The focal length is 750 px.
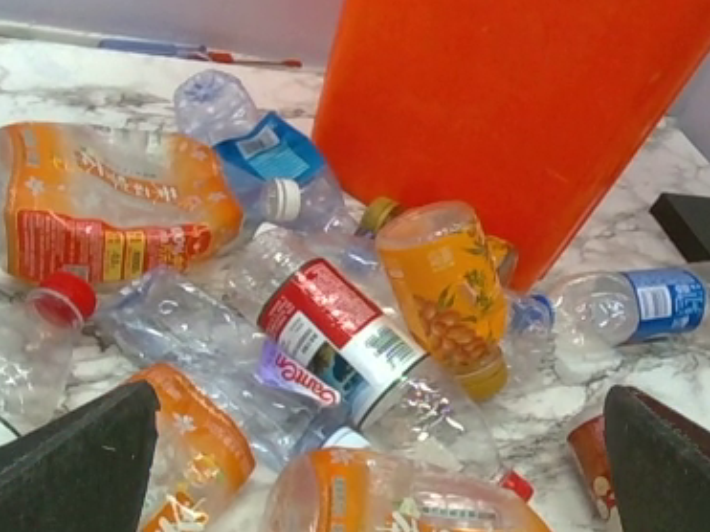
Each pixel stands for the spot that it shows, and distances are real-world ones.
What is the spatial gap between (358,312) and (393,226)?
0.056 m

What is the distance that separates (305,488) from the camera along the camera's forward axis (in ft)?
1.165

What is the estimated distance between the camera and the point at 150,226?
0.472m

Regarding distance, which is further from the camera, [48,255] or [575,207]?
[575,207]

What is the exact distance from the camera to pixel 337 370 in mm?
442

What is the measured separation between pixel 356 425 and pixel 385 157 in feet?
0.819

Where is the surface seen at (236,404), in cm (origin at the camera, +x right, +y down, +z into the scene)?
(-6.9, 8.1, 44.1)

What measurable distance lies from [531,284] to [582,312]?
0.188 feet

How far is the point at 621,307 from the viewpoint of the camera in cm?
57.2

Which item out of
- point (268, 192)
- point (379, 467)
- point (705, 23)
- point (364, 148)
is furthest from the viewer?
point (364, 148)

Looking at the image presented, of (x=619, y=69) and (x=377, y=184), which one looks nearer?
(x=619, y=69)

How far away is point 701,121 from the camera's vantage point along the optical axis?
0.986m

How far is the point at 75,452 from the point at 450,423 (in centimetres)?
34.3

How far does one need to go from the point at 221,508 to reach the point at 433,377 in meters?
0.143

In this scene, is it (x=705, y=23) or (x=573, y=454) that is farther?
(x=573, y=454)

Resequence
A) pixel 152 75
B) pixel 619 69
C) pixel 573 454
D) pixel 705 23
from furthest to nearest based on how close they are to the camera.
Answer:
pixel 152 75
pixel 573 454
pixel 619 69
pixel 705 23

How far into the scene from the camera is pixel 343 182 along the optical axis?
25.31 inches

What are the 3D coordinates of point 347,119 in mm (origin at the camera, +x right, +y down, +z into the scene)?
(-5, -116, 608)

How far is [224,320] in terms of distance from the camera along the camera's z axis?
18.21 inches

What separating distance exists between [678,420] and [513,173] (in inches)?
17.69

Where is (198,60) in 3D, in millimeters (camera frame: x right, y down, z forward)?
(-146, -192, 728)

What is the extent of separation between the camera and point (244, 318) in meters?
0.470

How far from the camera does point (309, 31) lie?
777mm
